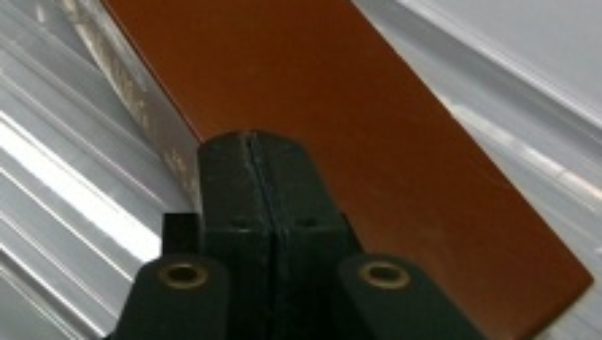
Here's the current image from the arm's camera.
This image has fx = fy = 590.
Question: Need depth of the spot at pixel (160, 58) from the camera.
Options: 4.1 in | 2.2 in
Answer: 4.1 in

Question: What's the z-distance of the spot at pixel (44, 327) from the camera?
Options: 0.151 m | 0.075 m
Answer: 0.151 m

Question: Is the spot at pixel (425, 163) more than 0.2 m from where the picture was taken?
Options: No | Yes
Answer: No

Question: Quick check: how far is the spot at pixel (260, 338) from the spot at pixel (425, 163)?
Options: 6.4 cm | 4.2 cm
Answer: 4.2 cm

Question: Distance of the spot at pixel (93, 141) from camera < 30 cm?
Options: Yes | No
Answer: Yes

